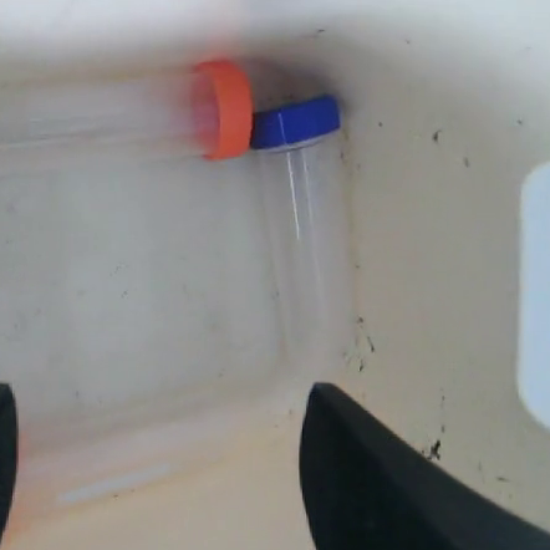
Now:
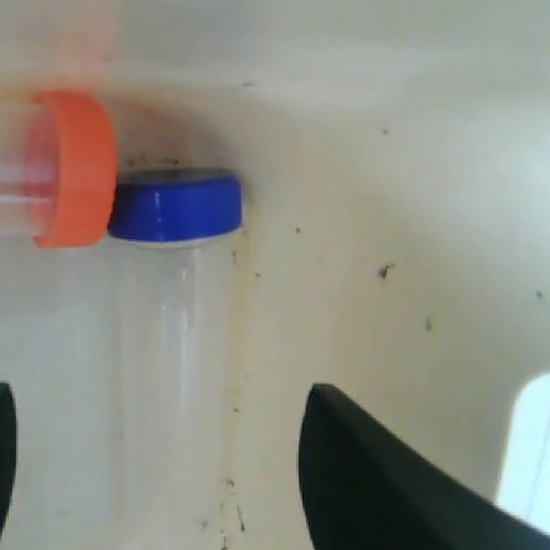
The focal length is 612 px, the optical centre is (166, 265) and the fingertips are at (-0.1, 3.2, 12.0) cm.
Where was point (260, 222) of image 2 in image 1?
[354, 126]
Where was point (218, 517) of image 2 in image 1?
[354, 347]
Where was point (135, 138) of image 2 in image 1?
[264, 86]
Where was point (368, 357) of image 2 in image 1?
[438, 199]
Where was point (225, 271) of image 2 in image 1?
[336, 167]
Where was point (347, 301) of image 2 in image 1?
[419, 165]
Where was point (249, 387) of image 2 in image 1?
[364, 249]
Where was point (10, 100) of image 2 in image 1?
[180, 73]
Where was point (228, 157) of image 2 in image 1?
[327, 85]
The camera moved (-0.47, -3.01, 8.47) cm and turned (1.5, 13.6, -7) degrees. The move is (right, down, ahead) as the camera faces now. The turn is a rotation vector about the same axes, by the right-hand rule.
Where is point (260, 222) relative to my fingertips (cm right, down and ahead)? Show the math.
In image 1: (354, 126)
Lens distortion: small
With the camera's turn undone = (354, 126) rotated by (-1.5, -13.6, 7) degrees = (217, 163)
Disparity in y = 163 - 222 = -59 px
Pixels from centre = 163 - 265 = -102 px
Depth = (focal length * move down - pixels from centre * move ahead) / disparity = (612 * (-3.01) - (-102) * 8.47) / (-59) = (-1842.12 - (-863.94)) / (-59) = -978.18 / (-59) = 16.6 cm
Right of the camera = (x - centre x) * depth / focal length = (260 - 166) * 16.6 / 612 = 2.5 cm
Down from the camera = (y - centre y) * depth / focal length = (222 - 265) * 16.6 / 612 = -1.2 cm
From the fingertips = (right, down, depth) - fingertips = (2.5, -1.2, 16.6) - (-0.1, 3.2, 12.0) = (2.6, -4.4, 4.6) cm
Is that point where the fingertips would close? no
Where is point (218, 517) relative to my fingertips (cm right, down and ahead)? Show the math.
In image 1: (354, 347)
Lens distortion: small
With the camera's turn undone = (354, 347) rotated by (-1.5, -13.6, 7) degrees = (192, 373)
Disparity in y = 373 - 517 = -144 px
Pixels from centre = 373 - 265 = 108 px
Depth = (focal length * move down - pixels from centre * move ahead) / disparity = (612 * (-3.01) - 108 * 8.47) / (-144) = (-1842.12 - 914.76) / (-144) = -2756.88 / (-144) = 19.1 cm
Right of the camera = (x - centre x) * depth / focal length = (218 - 166) * 19.1 / 612 = 1.6 cm
Down from the camera = (y - centre y) * depth / focal length = (517 - 265) * 19.1 / 612 = 7.9 cm
From the fingertips = (right, down, depth) - fingertips = (1.6, 7.9, 19.1) - (-0.1, 3.2, 12.0) = (1.7, 4.7, 7.1) cm
Is that point where the fingertips would close? no
